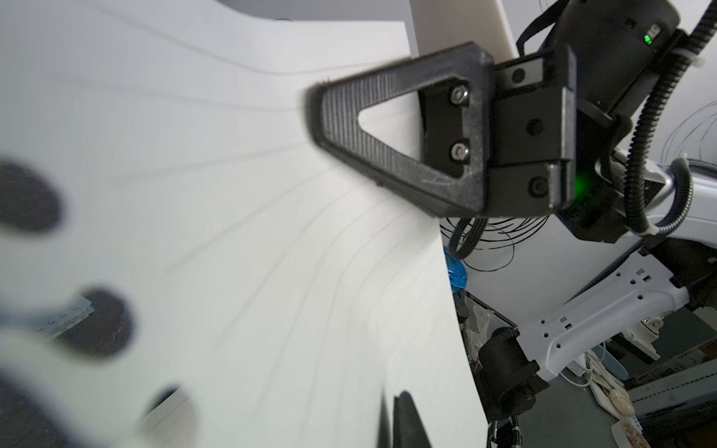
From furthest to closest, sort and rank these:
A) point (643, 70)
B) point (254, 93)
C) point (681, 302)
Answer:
1. point (681, 302)
2. point (643, 70)
3. point (254, 93)

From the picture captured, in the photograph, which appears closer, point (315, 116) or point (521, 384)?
point (315, 116)

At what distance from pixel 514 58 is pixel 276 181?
12.8 cm

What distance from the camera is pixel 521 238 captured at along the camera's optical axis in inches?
26.81

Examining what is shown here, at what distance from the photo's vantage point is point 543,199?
117 millimetres

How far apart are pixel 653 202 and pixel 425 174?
236 millimetres

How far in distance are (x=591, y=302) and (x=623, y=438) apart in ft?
1.488

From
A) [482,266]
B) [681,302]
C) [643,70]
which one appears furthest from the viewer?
[482,266]

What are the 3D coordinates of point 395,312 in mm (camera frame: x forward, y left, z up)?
(116, -14, -30)

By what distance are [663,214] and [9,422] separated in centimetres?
54.6

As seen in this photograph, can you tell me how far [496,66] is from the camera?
13.4cm

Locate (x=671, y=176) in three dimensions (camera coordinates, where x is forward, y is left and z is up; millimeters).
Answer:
(232, -251, 36)

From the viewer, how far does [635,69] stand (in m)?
0.163

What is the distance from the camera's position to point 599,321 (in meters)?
0.369

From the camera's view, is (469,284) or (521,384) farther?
(469,284)

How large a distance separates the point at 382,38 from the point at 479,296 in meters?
0.754

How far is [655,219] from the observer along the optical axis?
9.62 inches

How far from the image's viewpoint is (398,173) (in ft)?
0.346

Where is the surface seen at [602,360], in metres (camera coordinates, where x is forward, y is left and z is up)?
(0.758, -0.622, -0.325)

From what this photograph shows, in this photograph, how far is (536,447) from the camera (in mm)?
505

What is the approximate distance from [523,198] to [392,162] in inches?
2.29

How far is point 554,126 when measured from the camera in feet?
0.379

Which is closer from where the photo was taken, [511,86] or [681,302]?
[511,86]
